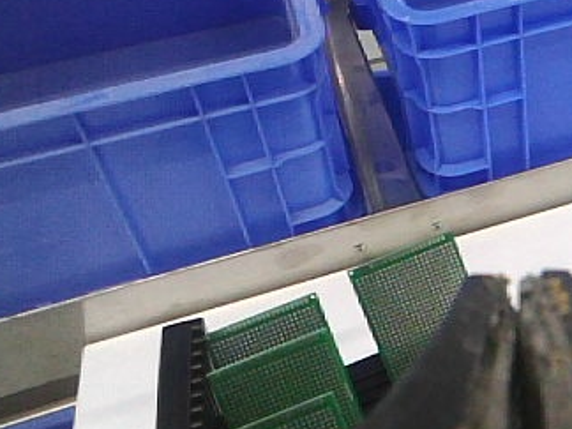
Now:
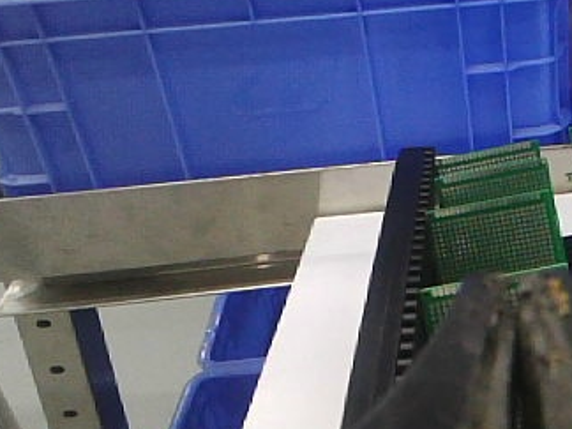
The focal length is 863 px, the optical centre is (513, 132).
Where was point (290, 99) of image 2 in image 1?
[24, 238]
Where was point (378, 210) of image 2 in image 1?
[156, 321]
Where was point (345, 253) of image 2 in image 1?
[124, 398]
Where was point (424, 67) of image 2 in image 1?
[178, 179]
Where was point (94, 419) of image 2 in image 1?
out of view
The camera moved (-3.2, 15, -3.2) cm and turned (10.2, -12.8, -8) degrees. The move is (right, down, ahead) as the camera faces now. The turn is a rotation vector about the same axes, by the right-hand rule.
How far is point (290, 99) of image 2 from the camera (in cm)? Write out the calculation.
Same point in image 1: (24, 238)
Lens distortion: small
Corrected for the turn = (24, 238) rotated by (-10.2, 12.8, 8) degrees = (224, 328)
Parallax in y = 328 - 99 = 229 px
Pixels from centre = 328 - 132 = 196 px
Depth = (focal length * move down - pixels from centre * move ahead) / parallax = (863 * 15 - 196 * (-3.2)) / 229 = (12945 - (-627.2)) / 229 = 13572.2 / 229 = 59.3 cm
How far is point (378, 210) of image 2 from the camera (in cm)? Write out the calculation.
Same point in image 1: (156, 321)
Lens distortion: small
Corrected for the turn = (156, 321) rotated by (-10.2, 12.8, 8) degrees = (321, 432)
Parallax in y = 432 - 210 = 222 px
Pixels from centre = 432 - 132 = 300 px
Depth = (focal length * move down - pixels from centre * move ahead) / parallax = (863 * 15 - 300 * (-3.2)) / 222 = (12945 - (-960)) / 222 = 13905 / 222 = 62.6 cm
